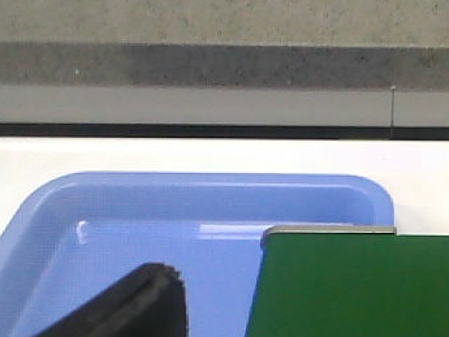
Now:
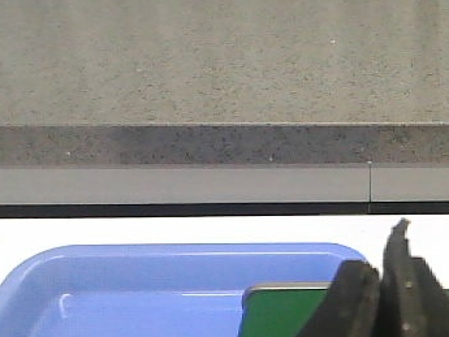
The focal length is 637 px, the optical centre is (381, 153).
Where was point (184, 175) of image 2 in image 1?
[198, 95]
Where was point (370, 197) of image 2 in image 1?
[392, 121]
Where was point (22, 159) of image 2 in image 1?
[30, 76]
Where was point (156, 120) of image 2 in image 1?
[167, 38]
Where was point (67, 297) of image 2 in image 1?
[84, 224]
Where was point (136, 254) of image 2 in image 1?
[152, 182]
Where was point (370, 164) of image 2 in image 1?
[393, 88]
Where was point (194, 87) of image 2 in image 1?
out of view
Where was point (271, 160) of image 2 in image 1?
[289, 82]
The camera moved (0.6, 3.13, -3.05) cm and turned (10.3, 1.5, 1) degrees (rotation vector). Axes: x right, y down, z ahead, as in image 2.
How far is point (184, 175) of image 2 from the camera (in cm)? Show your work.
Same point in image 1: (198, 95)
Lens distortion: small
Corrected for the turn = (198, 95) rotated by (-10.3, -1.5, -1) degrees = (180, 213)
Parallax in y = 213 − 175 = 38 px
Pixels from centre = 213 − 153 = 60 px
Depth = (focal length × move down − pixels from centre × move ahead) / parallax = (637 × 3.13 − 60 × (-3.05)) / 38 = (1993.81 − (-183)) / 38 = 2176.81 / 38 = 57.3 cm
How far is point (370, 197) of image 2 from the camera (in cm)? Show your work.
Same point in image 1: (392, 121)
Lens distortion: small
Corrected for the turn = (392, 121) rotated by (-10.3, -1.5, -1) degrees = (376, 236)
Parallax in y = 236 − 197 = 39 px
Pixels from centre = 236 − 153 = 83 px
Depth = (focal length × move down − pixels from centre × move ahead) / parallax = (637 × 3.13 − 83 × (-3.05)) / 39 = (1993.81 − (-253.15)) / 39 = 2246.96 / 39 = 57.6 cm
